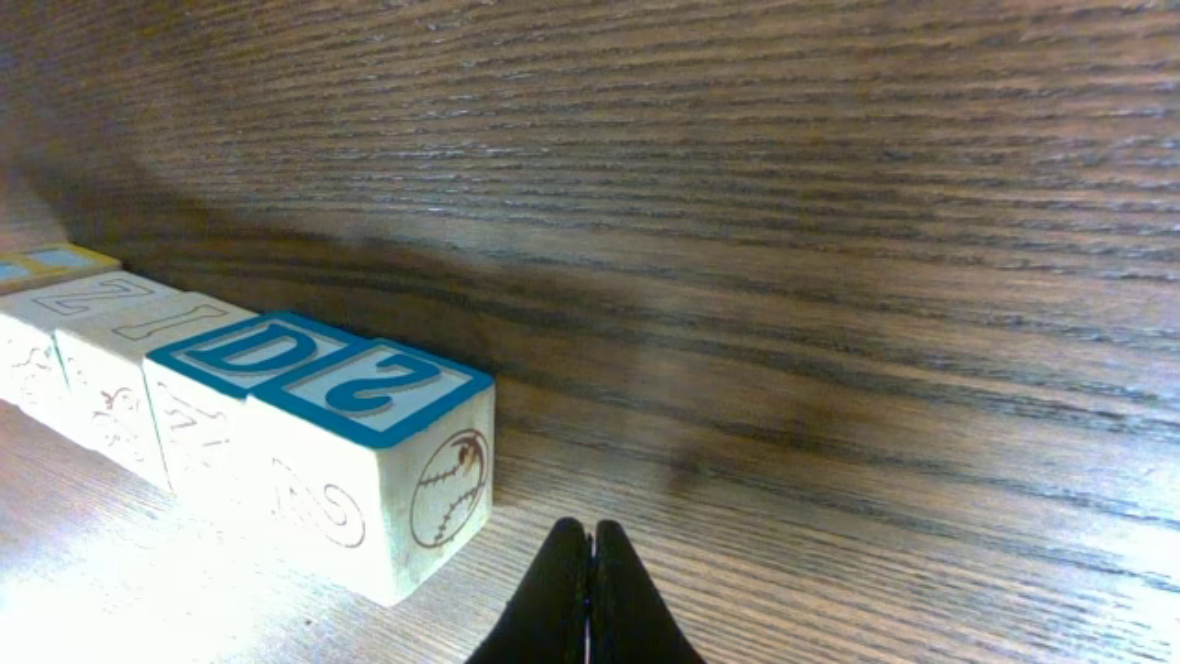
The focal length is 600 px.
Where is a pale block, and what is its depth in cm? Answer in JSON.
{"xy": [371, 423], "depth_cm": 9.3}
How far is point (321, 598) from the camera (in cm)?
16.6
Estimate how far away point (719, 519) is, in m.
0.096
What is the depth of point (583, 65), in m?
0.085
